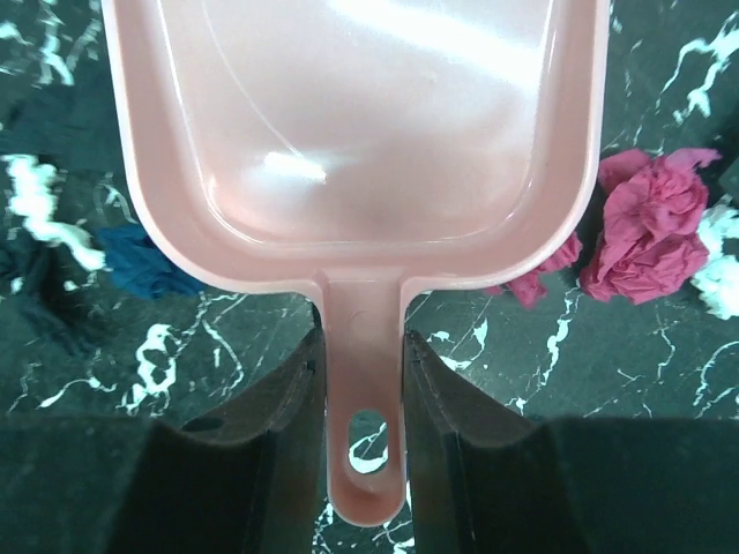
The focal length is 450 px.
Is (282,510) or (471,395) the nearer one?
(282,510)

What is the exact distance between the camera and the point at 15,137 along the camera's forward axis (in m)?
0.224

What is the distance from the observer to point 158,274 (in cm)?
22.8

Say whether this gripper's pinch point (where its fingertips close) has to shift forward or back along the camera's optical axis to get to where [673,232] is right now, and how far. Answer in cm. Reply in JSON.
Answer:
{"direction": "forward", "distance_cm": 3.0}

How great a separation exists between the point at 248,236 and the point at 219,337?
111 millimetres

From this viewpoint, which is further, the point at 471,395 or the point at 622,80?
the point at 622,80

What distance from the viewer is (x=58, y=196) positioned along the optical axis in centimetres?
24.0

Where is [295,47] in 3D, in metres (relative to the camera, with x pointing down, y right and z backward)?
(-0.074, -0.024, -0.142)

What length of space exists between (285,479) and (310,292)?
7.4cm

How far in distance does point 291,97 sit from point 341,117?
17mm

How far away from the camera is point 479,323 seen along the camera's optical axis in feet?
0.773

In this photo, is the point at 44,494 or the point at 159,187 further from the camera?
the point at 159,187

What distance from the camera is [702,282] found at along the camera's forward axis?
0.688 feet

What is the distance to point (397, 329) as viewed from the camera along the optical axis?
0.445ft

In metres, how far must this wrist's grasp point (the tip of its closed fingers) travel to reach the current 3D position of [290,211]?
0.052

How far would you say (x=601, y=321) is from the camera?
0.230m

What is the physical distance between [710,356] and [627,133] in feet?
0.399

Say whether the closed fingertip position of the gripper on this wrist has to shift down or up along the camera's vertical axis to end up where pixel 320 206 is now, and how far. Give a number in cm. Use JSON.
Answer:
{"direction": "up", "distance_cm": 4.6}

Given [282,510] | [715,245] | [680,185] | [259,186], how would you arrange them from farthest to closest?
1. [715,245]
2. [680,185]
3. [259,186]
4. [282,510]

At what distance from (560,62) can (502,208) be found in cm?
4.6

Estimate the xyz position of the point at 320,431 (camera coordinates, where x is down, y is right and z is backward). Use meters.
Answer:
(0.035, -0.012, -0.106)

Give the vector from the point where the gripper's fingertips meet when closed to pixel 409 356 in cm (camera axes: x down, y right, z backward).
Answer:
(-0.1, 1.2, 3.2)

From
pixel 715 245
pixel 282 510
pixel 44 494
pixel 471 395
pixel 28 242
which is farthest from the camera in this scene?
pixel 28 242

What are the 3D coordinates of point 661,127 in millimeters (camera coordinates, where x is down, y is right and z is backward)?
(-72, 136, -210)

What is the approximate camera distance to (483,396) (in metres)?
0.091

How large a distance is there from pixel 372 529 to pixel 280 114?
0.234 metres

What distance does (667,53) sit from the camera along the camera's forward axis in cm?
20.3
